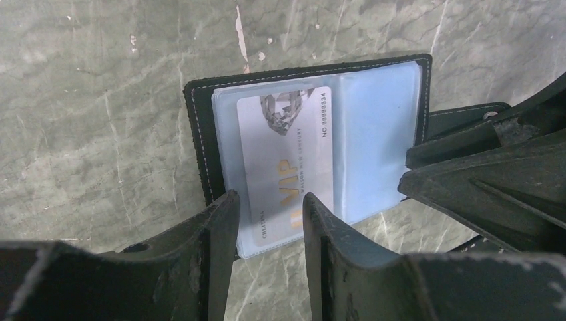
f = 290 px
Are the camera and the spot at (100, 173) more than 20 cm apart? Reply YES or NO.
NO.

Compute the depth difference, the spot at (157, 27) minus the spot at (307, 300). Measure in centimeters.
About -8.6 cm.

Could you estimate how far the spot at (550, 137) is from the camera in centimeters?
About 12.6 cm.

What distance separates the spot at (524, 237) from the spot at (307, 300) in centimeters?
About 13.9 cm.

